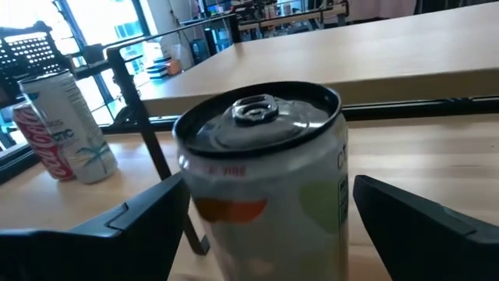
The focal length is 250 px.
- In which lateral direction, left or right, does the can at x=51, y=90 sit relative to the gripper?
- left
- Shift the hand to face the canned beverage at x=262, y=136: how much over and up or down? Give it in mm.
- left by 8 millimeters; up by 27 millimeters
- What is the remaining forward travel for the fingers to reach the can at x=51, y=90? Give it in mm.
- 211 millimeters
